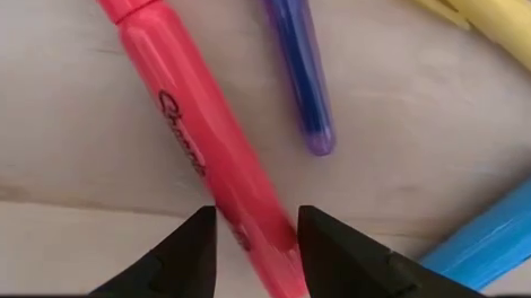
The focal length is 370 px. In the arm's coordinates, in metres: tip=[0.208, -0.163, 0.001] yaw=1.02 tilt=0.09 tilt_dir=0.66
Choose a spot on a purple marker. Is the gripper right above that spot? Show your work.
Purple marker: pixel (292, 45)
Where the gripper would land: (260, 225)
Gap right in the image ≈ 0.009 m
Gap up in the image ≈ 0.050 m
Image right, in the arm's axes = (cos(yaw), sin(yaw)) = (cos(1.02), sin(1.02)) = (0.523, 0.852)
Image up, in the arm's axes = (-sin(yaw), cos(yaw)) = (-0.852, 0.523)
Move = gap right × image right + gap up × image up = 0.009 × (0.523, 0.852) + 0.050 × (-0.852, 0.523) = (-0.038, 0.034) m
Target = tip + move = (0.208, -0.163) + (-0.038, 0.034) = (0.170, -0.129) m
Distance to move = √((-0.038)² + 0.034²) = 0.051 m
Lined up (within 0.02 m)? 0.051 ≥ 0.02, so no
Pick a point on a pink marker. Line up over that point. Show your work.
Pink marker: pixel (201, 158)
Where the gripper would land: (260, 225)
Gap right in the image ≈ -0.017 m
Gap up in the image ≈ 0.021 m
Image right, in the arm's axes = (cos(yaw), sin(yaw)) = (cos(1.02), sin(1.02)) = (0.523, 0.852)
Image up, in the arm's axes = (-sin(yaw), cos(yaw)) = (-0.852, 0.523)
Move = gap right × image right + gap up × image up = -0.017 × (0.523, 0.852) + 0.021 × (-0.852, 0.523) = (-0.027, -0.004) m
Target = tip + move = (0.208, -0.163) + (-0.027, -0.004) = (0.181, -0.167) m
Distance to move = √((-0.027)² + (-0.004)²) = 0.027 m
Already lined up (within 0.02 m)? 0.027 ≥ 0.02, so no
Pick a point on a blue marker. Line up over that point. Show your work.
Blue marker: pixel (495, 237)
Where the gripper would land: (260, 225)
Gap right in the image ≈ 0.074 m
Gap up in the image ≈ -0.006 m
Image right, in the arm's axes = (cos(yaw), sin(yaw)) = (cos(1.02), sin(1.02)) = (0.523, 0.852)
Image up, in the arm's axes = (-sin(yaw), cos(yaw)) = (-0.852, 0.523)
Move = gap right × image right + gap up × image up = 0.074 × (0.523, 0.852) + (-0.006) × (-0.852, 0.523) = (0.044, 0.060) m
Target = tip + move = (0.208, -0.163) + (0.044, 0.060) = (0.252, -0.103) m
Distance to move = √(0.044² + 0.060²) = 0.074 m
Already lined up (within 0.02 m)? 0.074 ≥ 0.02, so no
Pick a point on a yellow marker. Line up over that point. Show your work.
Yellow marker: pixel (484, 11)
Where the gripper would land: (260, 225)
Gap right in the image ≈ 0.062 m
Gap up in the image ≈ 0.059 m
Image right, in the arm's axes = (cos(yaw), sin(yaw)) = (cos(1.02), sin(1.02)) = (0.523, 0.852)
Image up, in the arm's axes = (-sin(yaw), cos(yaw)) = (-0.852, 0.523)
Move = gap right × image right + gap up × image up = 0.062 × (0.523, 0.852) + 0.059 × (-0.852, 0.523) = (-0.018, 0.084) m
Target = tip + move = (0.208, -0.163) + (-0.018, 0.084) = (0.190, -0.079) m
Distance to move = √((-0.018)² + 0.084²) = 0.086 m
Already lined up (within 0.02 m)? 0.086 ≥ 0.02, so no
